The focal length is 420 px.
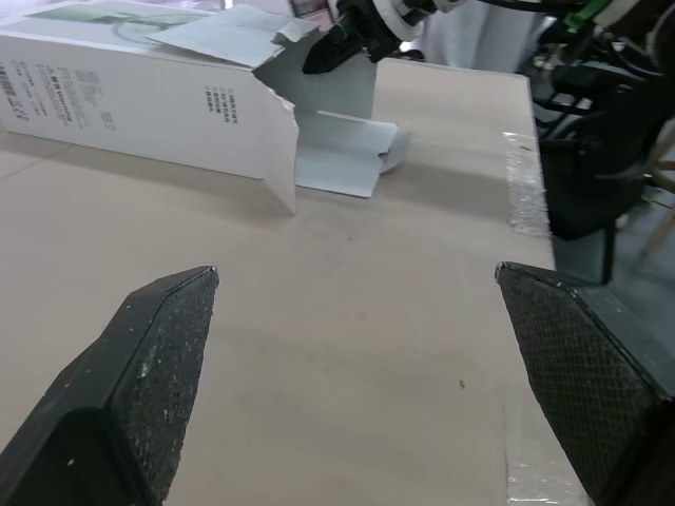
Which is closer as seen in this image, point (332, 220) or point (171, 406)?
point (171, 406)

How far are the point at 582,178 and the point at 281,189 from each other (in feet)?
2.73

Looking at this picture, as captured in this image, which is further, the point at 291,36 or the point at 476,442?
the point at 291,36

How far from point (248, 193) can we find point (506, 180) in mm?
214

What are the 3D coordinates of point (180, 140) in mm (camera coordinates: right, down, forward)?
(-118, -83, 310)

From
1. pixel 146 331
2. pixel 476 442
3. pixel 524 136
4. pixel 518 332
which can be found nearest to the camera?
pixel 146 331

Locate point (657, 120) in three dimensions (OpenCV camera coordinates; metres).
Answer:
(0.642, -0.262, 0.819)

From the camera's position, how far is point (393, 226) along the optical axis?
280 millimetres

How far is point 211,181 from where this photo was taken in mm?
308

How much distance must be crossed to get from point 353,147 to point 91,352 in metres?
0.33

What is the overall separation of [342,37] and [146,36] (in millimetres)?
147

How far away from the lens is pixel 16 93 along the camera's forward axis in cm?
32.3

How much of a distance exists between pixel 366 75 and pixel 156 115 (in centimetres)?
18.8

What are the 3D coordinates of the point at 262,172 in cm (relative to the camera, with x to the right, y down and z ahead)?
(-5.7, -5.9, 30.9)

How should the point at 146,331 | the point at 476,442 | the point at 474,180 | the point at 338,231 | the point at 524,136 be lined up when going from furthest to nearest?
the point at 524,136 > the point at 474,180 > the point at 338,231 > the point at 476,442 > the point at 146,331

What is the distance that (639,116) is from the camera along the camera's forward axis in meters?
0.82

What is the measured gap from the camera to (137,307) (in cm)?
6.9

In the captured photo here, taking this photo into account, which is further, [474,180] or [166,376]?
[474,180]

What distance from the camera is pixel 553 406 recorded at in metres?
0.08

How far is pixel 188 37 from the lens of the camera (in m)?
0.29

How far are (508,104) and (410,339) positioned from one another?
1.427ft

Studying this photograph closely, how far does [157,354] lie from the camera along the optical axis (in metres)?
0.07

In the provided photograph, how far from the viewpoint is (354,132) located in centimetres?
39.3
